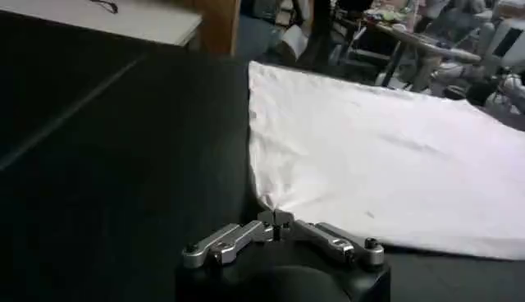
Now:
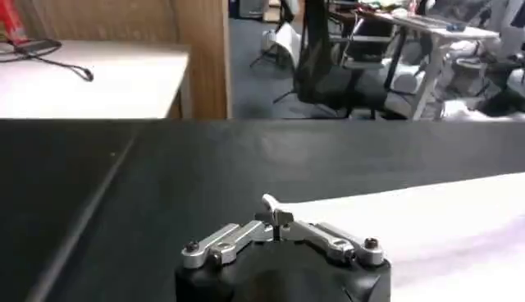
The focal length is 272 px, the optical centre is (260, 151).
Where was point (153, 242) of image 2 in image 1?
[162, 100]
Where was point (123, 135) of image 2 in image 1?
[142, 47]
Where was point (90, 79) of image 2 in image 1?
[115, 12]
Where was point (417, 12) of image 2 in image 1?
[414, 30]
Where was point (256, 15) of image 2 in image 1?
[269, 16]
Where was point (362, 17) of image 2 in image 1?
[364, 26]
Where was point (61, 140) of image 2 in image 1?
[92, 40]
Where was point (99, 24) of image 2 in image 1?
out of view
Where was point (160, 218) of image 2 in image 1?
[168, 91]
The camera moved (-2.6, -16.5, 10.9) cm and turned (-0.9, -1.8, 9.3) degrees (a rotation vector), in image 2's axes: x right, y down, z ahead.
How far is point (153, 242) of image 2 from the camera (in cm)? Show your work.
In image 1: (162, 100)
Lens distortion: small
With the camera's turn undone = (162, 100) rotated by (0.9, 1.8, -9.3) degrees = (164, 112)
Parallax in y = 112 − 242 = -130 px
Pixels from centre = 112 − 151 = -39 px
Depth = (focal length × move down − pixels from centre × move ahead) / parallax = (272 × (-16.5) − (-39) × 10.9) / (-130) = (-4488 − (-425.1)) / (-130) = -4062.9 / (-130) = 31.3 cm
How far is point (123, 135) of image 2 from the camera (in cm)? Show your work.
In image 1: (142, 47)
Lens distortion: small
With the camera's turn undone = (142, 47) rotated by (0.9, 1.8, -9.3) degrees = (136, 63)
Parallax in y = 63 − 135 = -72 px
Pixels from centre = 63 − 151 = -88 px
Depth = (focal length × move down − pixels from centre × move ahead) / parallax = (272 × (-16.5) − (-88) × 10.9) / (-72) = (-4488 − (-959.2)) / (-72) = -3528.8 / (-72) = 49.0 cm
